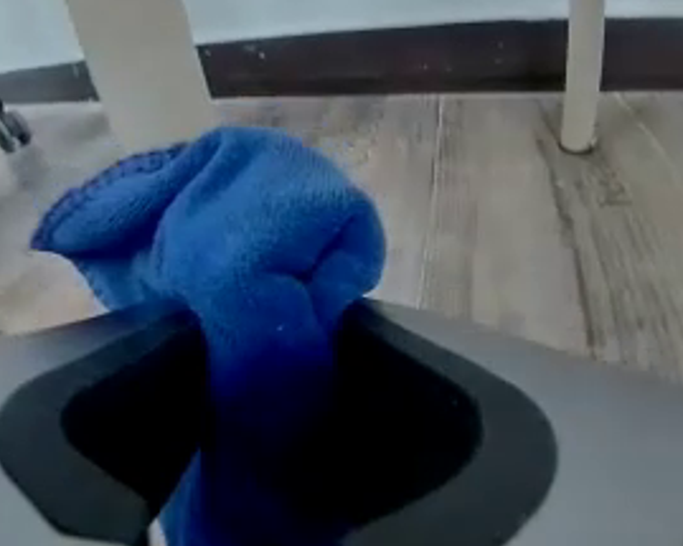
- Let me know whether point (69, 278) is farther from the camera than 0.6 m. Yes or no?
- no
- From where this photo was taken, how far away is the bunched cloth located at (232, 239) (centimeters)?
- Maybe 9.3 cm.
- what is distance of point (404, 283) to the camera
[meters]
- 0.248 m.
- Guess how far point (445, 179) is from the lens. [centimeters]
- 31.0 cm.
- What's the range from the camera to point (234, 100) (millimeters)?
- 474 mm.
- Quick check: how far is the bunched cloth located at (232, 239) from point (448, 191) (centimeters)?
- Approximately 23.9 cm.
